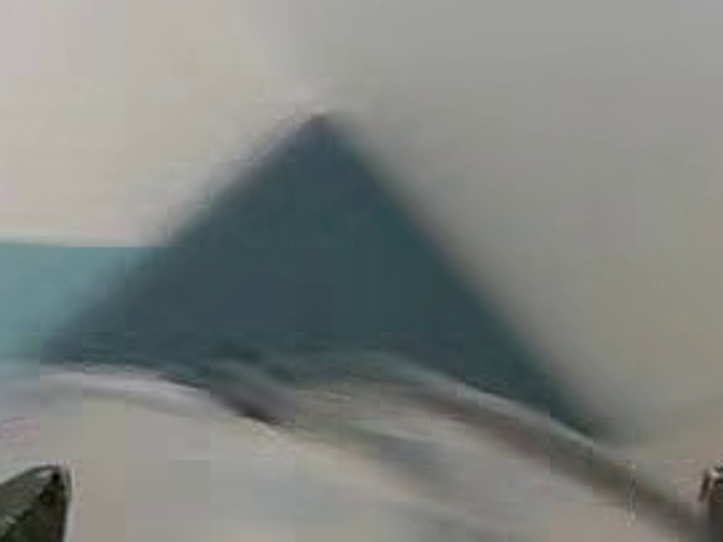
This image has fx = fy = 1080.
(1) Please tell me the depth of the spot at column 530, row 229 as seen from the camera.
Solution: 89.7 cm
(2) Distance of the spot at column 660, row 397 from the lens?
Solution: 91.0 cm
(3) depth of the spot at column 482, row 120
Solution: 87.4 cm
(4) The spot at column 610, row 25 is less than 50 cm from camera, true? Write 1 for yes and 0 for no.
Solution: 0
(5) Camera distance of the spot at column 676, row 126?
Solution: 81.4 cm
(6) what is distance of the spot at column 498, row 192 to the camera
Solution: 89.8 cm
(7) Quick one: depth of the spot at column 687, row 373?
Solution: 88.4 cm
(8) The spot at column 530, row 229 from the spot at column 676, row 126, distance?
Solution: 14.4 cm
